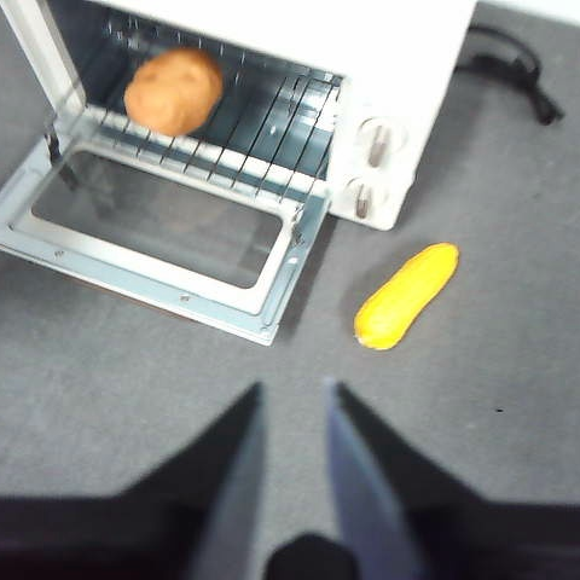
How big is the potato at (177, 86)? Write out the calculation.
Real size ~ 8.2 cm
Edge pixels: (150, 130), (200, 49)
Size in pixels = sqrt((200 - 150)**2 + (130 - 49)**2) = 95 px
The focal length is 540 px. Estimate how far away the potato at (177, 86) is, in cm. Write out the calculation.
Distance from the camera = focal length * real size / size in pixels = 540 * 8.2 / 95 = 46.6 cm
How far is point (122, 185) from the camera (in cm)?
57.0
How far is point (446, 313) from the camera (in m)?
0.53
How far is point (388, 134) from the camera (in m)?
0.41
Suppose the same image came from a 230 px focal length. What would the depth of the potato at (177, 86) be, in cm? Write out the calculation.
Distance from the camera = focal length * real size / size in pixels = 230 * 8.2 / 95 = 19.9 cm
